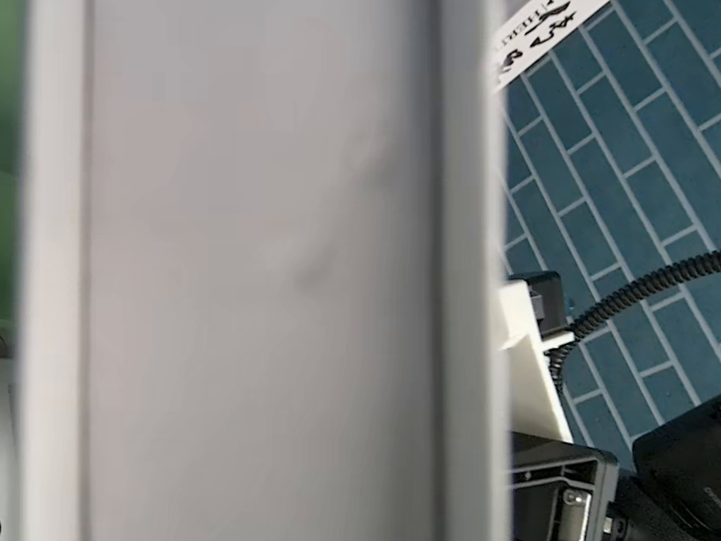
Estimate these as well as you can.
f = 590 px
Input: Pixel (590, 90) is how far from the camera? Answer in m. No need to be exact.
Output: about 0.87 meters
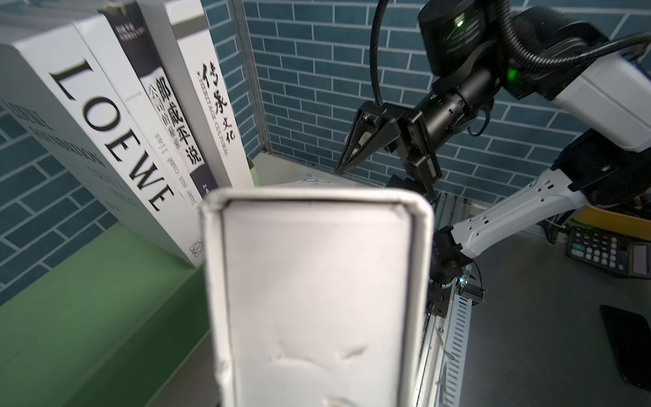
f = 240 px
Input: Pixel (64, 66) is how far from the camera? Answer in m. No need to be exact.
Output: about 0.17 meters
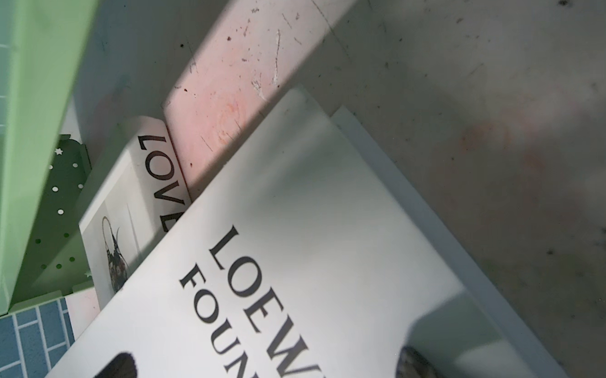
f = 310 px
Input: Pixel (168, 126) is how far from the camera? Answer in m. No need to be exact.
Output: about 0.25 meters
